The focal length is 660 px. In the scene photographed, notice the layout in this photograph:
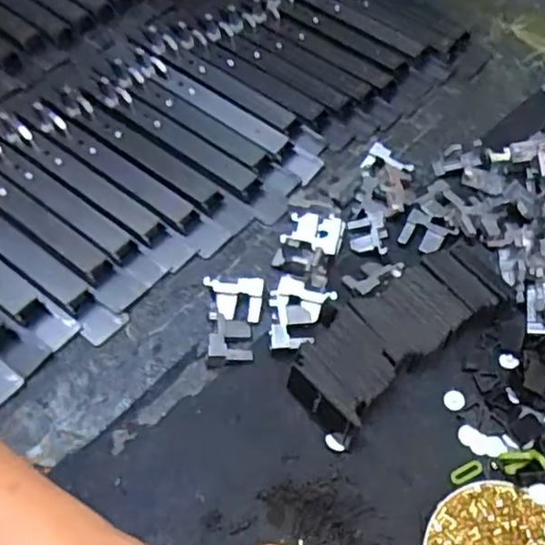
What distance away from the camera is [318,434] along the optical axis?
0.368 m

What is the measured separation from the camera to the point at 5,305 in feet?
1.384

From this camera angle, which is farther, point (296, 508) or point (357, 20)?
point (357, 20)

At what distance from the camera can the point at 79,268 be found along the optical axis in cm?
43.6

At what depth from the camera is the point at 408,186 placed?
47.0cm

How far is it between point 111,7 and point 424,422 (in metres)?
0.443

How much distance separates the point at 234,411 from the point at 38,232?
0.177 meters

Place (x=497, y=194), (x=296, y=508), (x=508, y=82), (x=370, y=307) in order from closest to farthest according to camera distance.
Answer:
(x=296, y=508), (x=370, y=307), (x=497, y=194), (x=508, y=82)

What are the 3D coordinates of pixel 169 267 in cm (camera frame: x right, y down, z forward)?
(-6.2, -0.3, 43.9)

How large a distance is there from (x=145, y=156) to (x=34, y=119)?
89 mm

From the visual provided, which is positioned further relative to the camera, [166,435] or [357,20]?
[357,20]

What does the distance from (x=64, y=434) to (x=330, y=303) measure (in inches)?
6.43

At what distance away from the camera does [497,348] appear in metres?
0.388

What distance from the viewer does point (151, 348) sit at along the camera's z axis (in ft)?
1.350

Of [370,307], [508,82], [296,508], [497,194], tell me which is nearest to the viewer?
[296,508]

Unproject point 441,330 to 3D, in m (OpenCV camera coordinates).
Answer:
(0.102, 0.035, 0.382)

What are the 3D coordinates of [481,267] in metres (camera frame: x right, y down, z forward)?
(0.133, -0.003, 0.400)

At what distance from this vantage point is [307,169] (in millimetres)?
487

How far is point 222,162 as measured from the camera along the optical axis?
1.570 ft

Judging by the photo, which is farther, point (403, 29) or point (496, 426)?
point (403, 29)

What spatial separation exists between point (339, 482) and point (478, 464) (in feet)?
0.254

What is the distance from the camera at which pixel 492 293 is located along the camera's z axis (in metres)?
0.388

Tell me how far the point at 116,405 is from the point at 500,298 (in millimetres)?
233
